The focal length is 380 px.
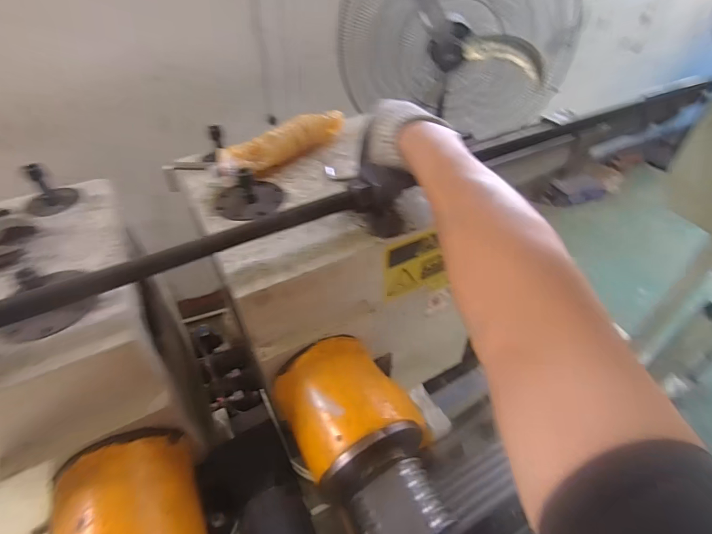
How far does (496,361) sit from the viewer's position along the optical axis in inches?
10.87

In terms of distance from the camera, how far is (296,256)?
433 mm

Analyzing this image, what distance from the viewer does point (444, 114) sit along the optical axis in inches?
63.11

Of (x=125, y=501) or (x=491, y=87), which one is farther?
(x=491, y=87)

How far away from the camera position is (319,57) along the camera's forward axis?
4.753ft

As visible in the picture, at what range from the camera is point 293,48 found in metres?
1.451

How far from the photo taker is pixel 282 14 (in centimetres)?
138.7

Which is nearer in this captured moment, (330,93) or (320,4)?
(320,4)

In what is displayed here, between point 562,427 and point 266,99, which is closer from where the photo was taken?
point 562,427

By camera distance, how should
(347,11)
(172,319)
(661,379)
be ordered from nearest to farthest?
(172,319) → (347,11) → (661,379)

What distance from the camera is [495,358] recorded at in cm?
27.8

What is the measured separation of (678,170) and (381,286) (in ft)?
3.977

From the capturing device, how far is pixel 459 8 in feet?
4.604

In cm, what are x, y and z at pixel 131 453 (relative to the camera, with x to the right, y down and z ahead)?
(-21.7, 18.1, 37.0)

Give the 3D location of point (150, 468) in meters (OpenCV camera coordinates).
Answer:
(-0.202, 0.197, 0.373)

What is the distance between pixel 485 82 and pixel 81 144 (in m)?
1.528

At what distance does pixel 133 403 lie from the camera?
0.390m

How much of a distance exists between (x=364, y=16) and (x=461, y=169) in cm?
123.1

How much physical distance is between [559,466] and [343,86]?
151.4cm

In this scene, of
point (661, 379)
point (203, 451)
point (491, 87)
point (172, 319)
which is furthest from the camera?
point (661, 379)

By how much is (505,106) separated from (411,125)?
1.205 metres

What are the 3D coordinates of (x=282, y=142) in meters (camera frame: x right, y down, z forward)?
(-0.108, -0.182, 0.560)

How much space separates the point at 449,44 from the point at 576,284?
133.9 cm
